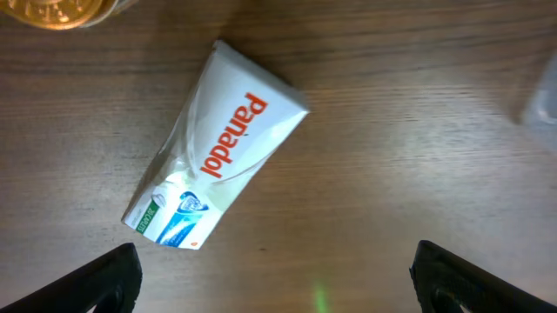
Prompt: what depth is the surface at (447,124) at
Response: About 17.7 cm from the camera.

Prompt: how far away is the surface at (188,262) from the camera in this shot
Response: It's about 23.9 cm away.

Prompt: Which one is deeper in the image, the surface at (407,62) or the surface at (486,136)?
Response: The surface at (486,136) is the more distant one.

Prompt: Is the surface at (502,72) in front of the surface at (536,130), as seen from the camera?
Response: yep

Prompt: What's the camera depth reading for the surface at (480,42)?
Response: I'd say 14.8 cm.

